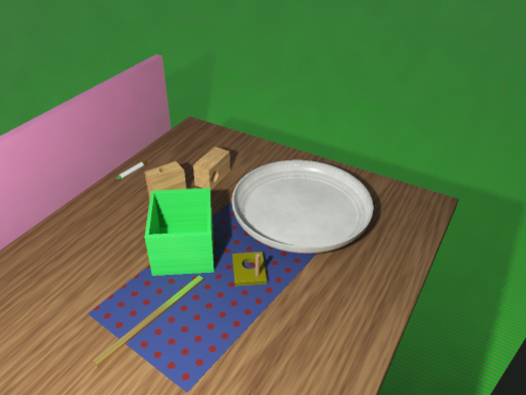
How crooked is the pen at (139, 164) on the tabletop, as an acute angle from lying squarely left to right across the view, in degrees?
52°

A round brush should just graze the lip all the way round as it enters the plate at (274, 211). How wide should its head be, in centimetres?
26.9 centimetres

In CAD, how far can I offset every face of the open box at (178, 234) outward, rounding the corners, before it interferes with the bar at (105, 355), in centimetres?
1.0 centimetres

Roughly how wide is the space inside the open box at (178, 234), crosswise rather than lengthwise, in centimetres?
9.7 centimetres

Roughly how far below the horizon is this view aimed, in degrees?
38°

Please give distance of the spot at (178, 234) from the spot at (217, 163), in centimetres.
27.7 centimetres

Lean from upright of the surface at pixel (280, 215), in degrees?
90°

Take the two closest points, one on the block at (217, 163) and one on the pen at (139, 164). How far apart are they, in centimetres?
14.2 centimetres

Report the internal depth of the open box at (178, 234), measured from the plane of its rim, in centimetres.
8.7 centimetres

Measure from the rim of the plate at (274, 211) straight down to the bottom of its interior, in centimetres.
3.0 centimetres

